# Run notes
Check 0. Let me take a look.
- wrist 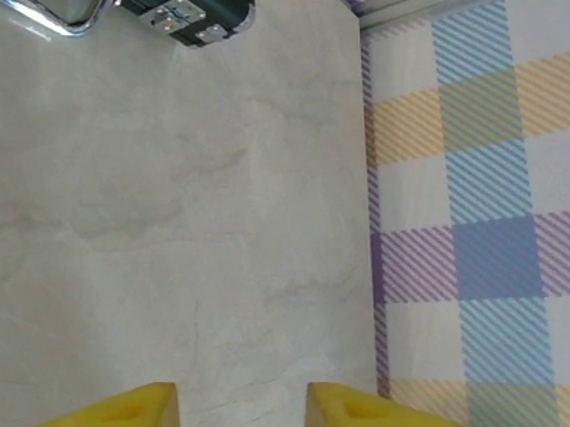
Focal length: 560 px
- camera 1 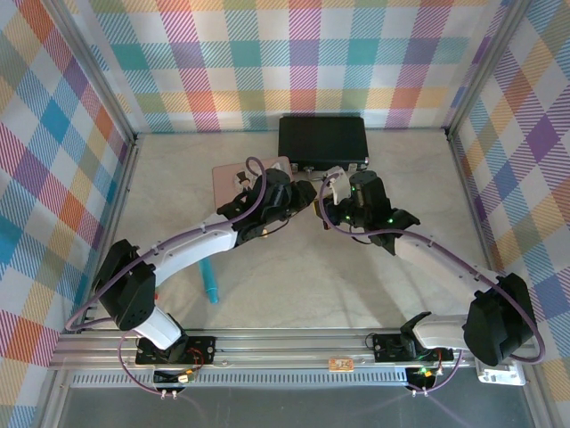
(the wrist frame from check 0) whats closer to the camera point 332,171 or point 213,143 Point 213,143 is closer.
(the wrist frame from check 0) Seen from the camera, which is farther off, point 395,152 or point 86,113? Farther: point 395,152
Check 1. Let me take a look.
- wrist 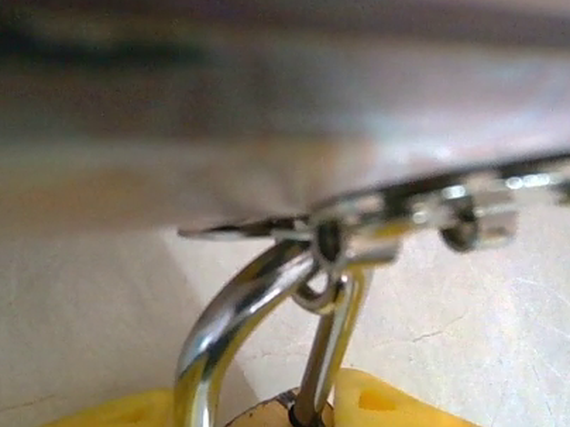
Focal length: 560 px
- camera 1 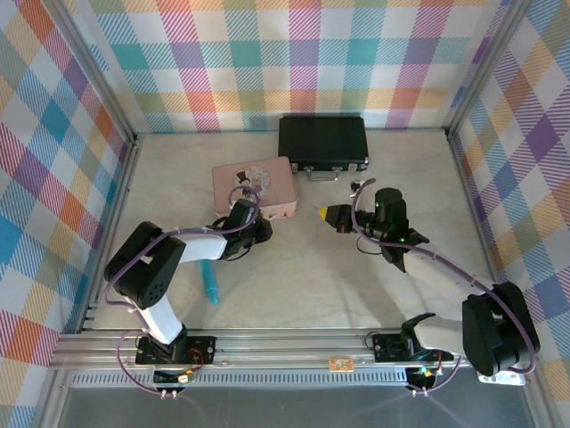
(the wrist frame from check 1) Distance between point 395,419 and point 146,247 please They're about 49 millimetres apart.
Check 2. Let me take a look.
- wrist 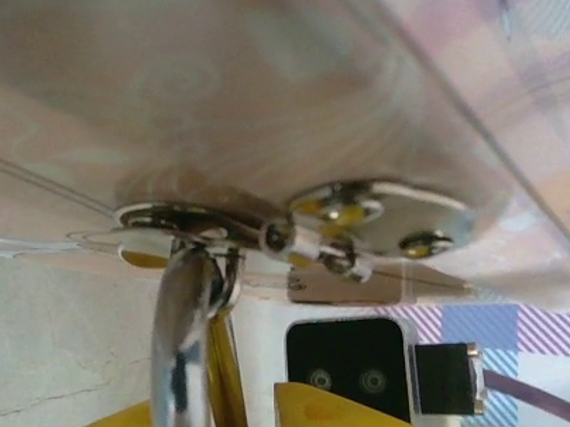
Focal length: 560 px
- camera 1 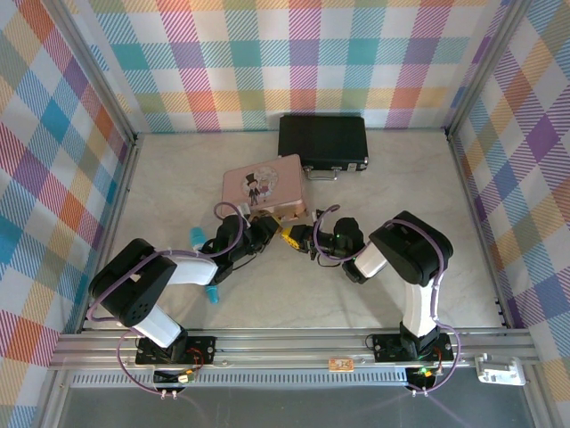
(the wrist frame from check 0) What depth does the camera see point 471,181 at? That's 661 millimetres.
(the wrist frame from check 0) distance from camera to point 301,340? Roughly 497 millimetres.
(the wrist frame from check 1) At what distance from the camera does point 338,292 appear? About 68 millimetres from the camera.
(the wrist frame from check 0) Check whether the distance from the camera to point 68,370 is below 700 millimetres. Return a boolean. true
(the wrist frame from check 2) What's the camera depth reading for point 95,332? The depth is 189 millimetres.
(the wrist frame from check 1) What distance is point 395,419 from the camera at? About 77 millimetres from the camera.
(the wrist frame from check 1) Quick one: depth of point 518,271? It's roughly 147 millimetres from the lens.
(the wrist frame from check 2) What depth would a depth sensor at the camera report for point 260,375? Point 260,375 sits about 338 millimetres away.
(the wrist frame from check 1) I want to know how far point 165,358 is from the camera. Approximately 97 millimetres.
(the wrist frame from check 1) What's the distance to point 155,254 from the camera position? About 98 millimetres from the camera.
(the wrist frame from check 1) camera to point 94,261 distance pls Point 94,261 sits about 92 millimetres away.
